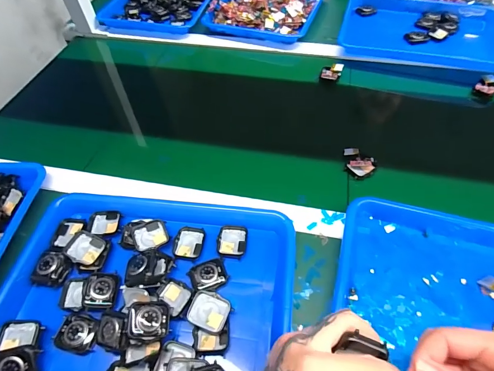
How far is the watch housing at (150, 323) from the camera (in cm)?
33.6
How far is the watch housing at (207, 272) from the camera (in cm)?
39.0
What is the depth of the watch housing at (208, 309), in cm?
35.0
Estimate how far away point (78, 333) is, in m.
0.353
